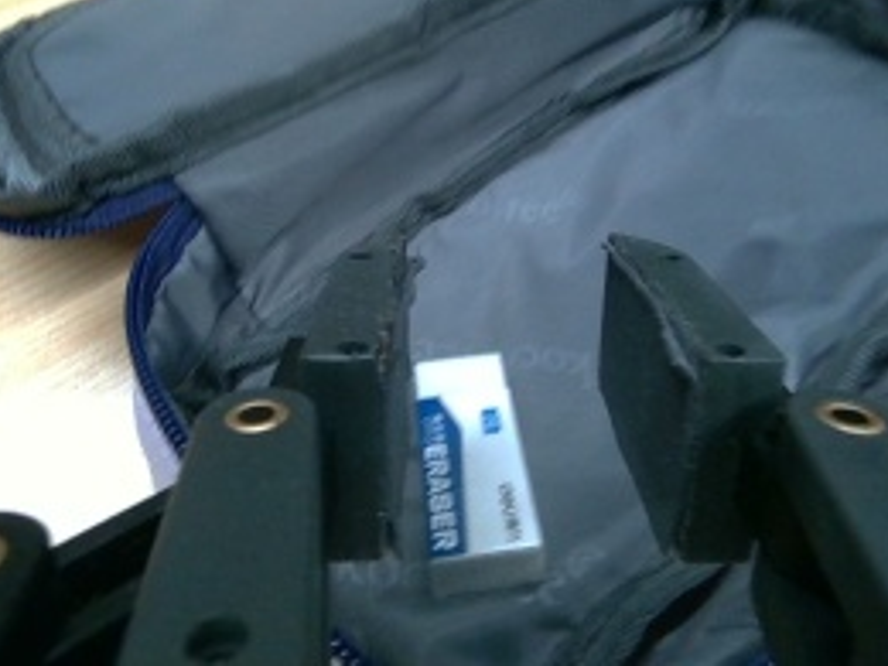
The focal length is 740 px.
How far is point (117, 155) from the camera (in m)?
0.136
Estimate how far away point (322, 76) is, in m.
0.153
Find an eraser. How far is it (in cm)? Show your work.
Location: (479, 469)
Opposite edges: (466, 360), (489, 584)
Size in pixels = sqrt((489 - 466)^2 + (584 - 360)^2) = 225 px
True size: about 4.1 cm
Distance = focal length * true size / size in pixels = 740 * 4.1 / 225 = 13.5 cm
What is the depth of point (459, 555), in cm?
12.8
